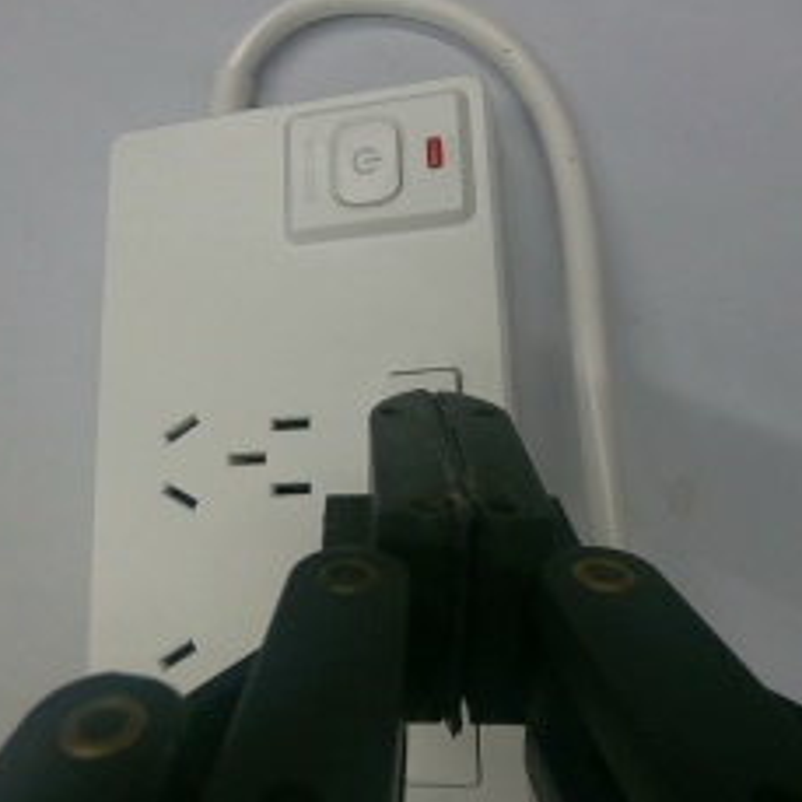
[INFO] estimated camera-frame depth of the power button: 15.0 centimetres.
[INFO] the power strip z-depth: 14.9 centimetres.
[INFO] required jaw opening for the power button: 1.3 centimetres.
